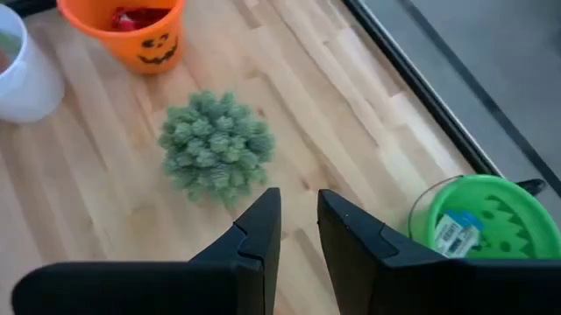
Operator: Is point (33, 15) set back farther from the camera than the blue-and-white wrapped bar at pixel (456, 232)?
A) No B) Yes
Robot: B)
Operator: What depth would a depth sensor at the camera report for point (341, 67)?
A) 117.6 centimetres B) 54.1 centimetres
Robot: B)
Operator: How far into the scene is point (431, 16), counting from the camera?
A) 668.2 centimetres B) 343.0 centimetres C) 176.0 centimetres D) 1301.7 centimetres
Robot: C)
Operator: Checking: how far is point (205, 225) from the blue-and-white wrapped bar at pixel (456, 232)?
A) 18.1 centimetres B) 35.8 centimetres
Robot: B)
